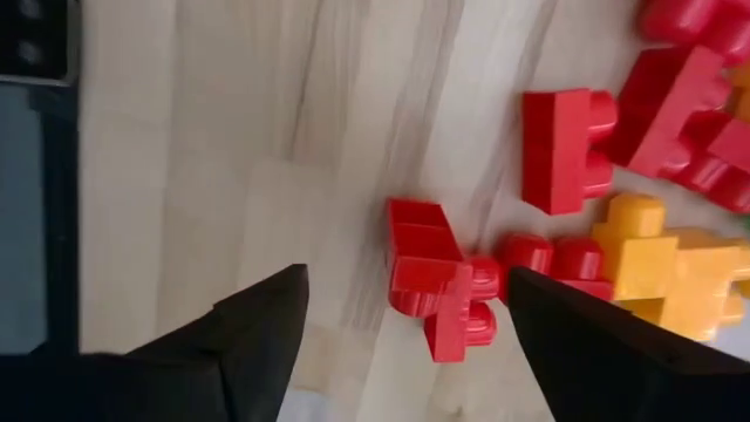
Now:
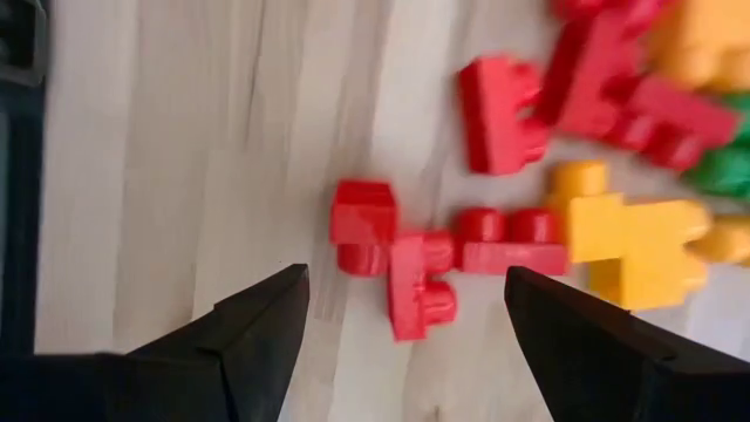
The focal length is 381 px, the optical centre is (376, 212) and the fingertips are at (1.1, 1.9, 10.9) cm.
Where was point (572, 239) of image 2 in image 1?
[620, 278]
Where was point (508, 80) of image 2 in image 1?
[580, 117]
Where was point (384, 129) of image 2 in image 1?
[439, 148]
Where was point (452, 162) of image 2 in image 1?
[506, 183]
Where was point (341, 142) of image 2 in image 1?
[392, 160]
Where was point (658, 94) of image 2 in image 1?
[734, 144]
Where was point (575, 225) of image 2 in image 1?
[625, 265]
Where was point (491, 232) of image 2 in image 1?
[539, 266]
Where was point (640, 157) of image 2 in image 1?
[703, 197]
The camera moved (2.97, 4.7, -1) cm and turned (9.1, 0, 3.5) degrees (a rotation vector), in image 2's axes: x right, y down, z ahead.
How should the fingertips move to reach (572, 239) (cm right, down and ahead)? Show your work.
Match in image 1: (620, 278)
Lens distortion: small
Corrected for the turn = (620, 278) rotated by (-9.1, 0, -3.5) degrees = (635, 327)
Parallax in y = 327 - 239 = 88 px
Pixels from centre = 327 - 212 = 115 px
Depth = (focal length · move down - pixels from centre · move ahead) / parallax = (381 · 4.7 - 115 · (-1)) / 88 = (1790.7 - (-115)) / 88 = 1905.7 / 88 = 21.7 cm
Right of the camera = (x - centre x) · depth / focal length = (572 - 376) · 21.7 / 381 = 11.2 cm
Down from the camera = (y - centre y) · depth / focal length = (239 - 212) · 21.7 / 381 = 1.5 cm
Offset = (right, down, depth) - fingertips = (11.2, 1.5, 21.7) - (1.1, 1.9, 10.9) = (10.1, -0.4, 10.8) cm
If I closed now, would that point be between the fingertips? no
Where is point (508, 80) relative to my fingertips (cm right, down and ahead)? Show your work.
Match in image 1: (580, 117)
Lens distortion: small
Corrected for the turn = (580, 117) rotated by (-9.1, 0, -3.5) degrees = (570, 168)
Parallax in y = 168 - 80 = 88 px
Pixels from centre = 168 - 212 = -44 px
Depth = (focal length · move down - pixels from centre · move ahead) / parallax = (381 · 4.7 - (-44) · (-1)) / 88 = (1790.7 - 44) / 88 = 1746.7 / 88 = 19.8 cm
Right of the camera = (x - centre x) · depth / focal length = (508 - 376) · 19.8 / 381 = 6.9 cm
Down from the camera = (y - centre y) · depth / focal length = (80 - 212) · 19.8 / 381 = -6.9 cm
Offset = (right, down, depth) - fingertips = (6.9, -6.9, 19.8) - (1.1, 1.9, 10.9) = (5.8, -8.8, 8.9) cm
If I closed now, would that point be between the fingertips? no
